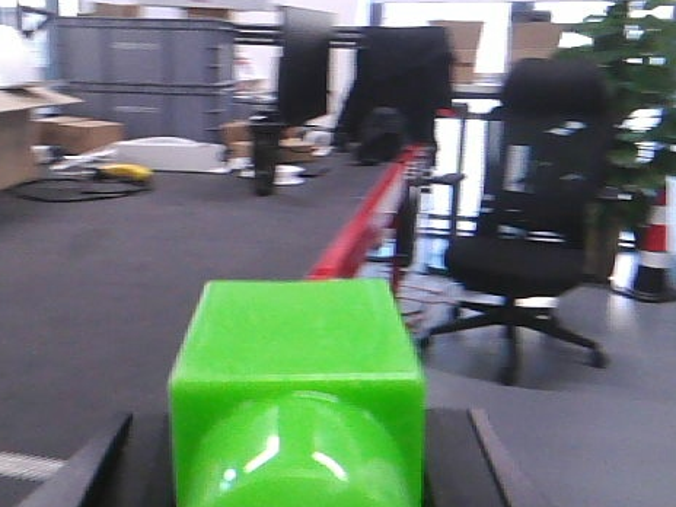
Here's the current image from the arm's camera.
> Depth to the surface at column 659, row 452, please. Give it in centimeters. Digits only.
274.3
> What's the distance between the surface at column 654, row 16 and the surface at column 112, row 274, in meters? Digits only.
3.405
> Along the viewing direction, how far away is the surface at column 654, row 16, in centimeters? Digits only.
361.5
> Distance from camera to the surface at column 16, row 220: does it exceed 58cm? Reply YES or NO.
YES
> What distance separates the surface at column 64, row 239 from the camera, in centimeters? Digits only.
115.5
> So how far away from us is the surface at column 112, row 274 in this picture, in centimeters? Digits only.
100.0
